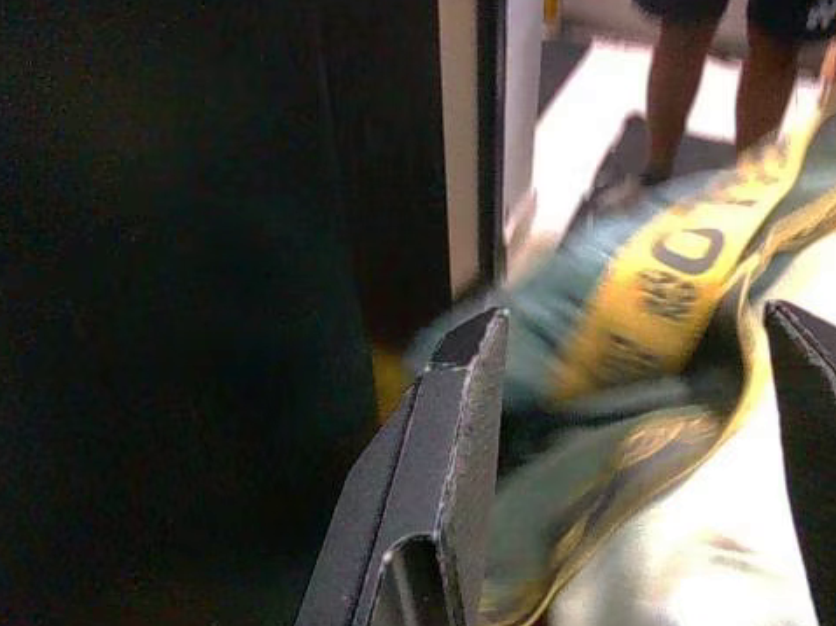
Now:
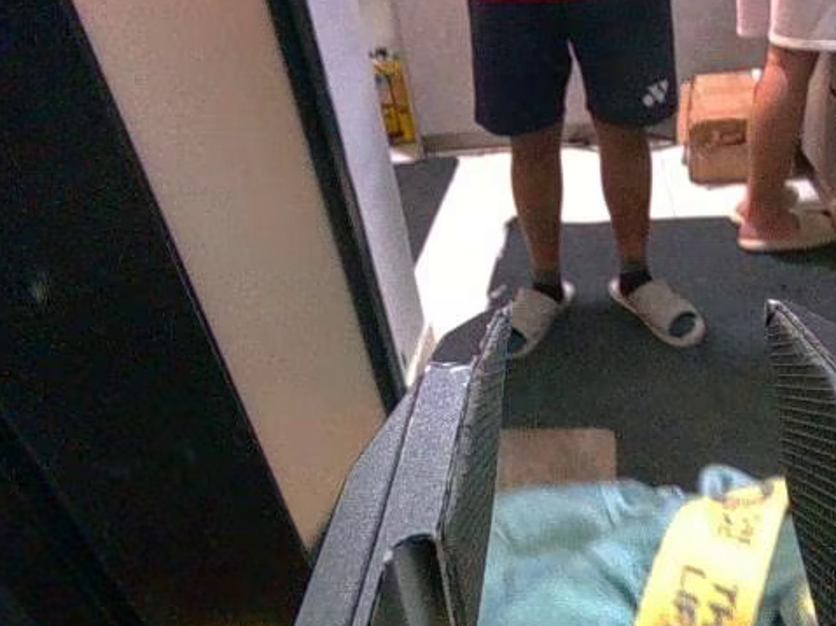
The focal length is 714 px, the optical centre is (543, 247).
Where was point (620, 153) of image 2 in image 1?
[765, 67]
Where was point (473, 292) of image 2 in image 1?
[581, 171]
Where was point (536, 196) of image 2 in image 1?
[668, 91]
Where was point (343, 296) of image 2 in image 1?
[474, 130]
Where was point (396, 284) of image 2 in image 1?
[519, 136]
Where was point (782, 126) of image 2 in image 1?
out of view
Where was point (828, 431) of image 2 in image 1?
on the gripper
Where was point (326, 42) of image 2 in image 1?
out of view
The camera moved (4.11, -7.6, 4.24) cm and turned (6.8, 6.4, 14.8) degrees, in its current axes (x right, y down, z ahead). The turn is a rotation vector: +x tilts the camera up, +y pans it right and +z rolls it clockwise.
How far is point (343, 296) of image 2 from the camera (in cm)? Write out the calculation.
Match in image 1: (474, 130)
Lens distortion: small
Corrected for the turn = (474, 130) rotated by (-6.8, -6.4, -14.8) degrees = (377, 245)
Shift in y = 245 − 296 = -51 px
Pixels from centre = 245 − 247 = -2 px
Depth = (focal length × move down − pixels from centre × move ahead) ÷ shift = (714 × (-7.6) − (-2) × 4.24) ÷ (-51) = (-5426.4 − (-8.48)) ÷ (-51) = -5417.92 ÷ (-51) = 106.2 cm
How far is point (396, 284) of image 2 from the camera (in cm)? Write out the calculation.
Match in image 1: (519, 136)
Lens distortion: small
Corrected for the turn = (519, 136) rotated by (-6.8, -6.4, -14.8) degrees = (423, 240)
Shift in y = 240 − 284 = -44 px
Pixels from centre = 240 − 247 = -7 px
Depth = (focal length × move down − pixels from centre × move ahead) ÷ shift = (714 × (-7.6) − (-7) × 4.24) ÷ (-44) = (-5426.4 − (-29.68)) ÷ (-44) = -5396.72 ÷ (-44) = 122.7 cm
